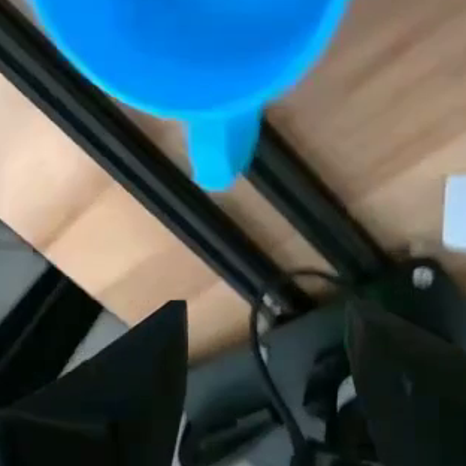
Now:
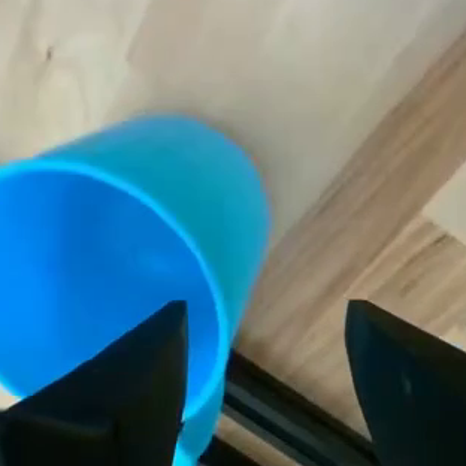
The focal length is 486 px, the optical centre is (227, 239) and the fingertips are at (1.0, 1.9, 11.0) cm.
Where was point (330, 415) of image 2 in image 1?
[338, 198]
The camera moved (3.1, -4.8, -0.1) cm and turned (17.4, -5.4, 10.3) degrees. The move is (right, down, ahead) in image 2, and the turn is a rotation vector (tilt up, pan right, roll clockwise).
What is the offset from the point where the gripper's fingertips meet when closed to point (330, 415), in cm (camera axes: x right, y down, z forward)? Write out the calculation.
Match in image 1: (338, 198)
Lens distortion: small
With the camera's turn undone = (338, 198) rotated by (-17.4, 5.4, -10.3) degrees = (394, 323)
Disparity in y = 323 - 415 = -92 px
Pixels from centre = 323 - 239 = 84 px
Depth = (focal length * move down - pixels from centre * move ahead) / disparity = (486 * (-4.8) - 84 * (-0.1)) / (-92) = (-2332.8 - (-8.4)) / (-92) = -2324.4 / (-92) = 25.3 cm
Right of the camera = (x - centre x) * depth / focal length = (330 - 227) * 25.3 / 486 = 5.4 cm
Down from the camera = (y - centre y) * depth / focal length = (415 - 239) * 25.3 / 486 = 9.2 cm
From the fingertips = (right, down, depth) - fingertips = (5.4, 9.2, 25.3) - (1.0, 1.9, 11.0) = (4.4, 7.3, 14.3) cm
If I closed now, would that point be between the fingertips? no
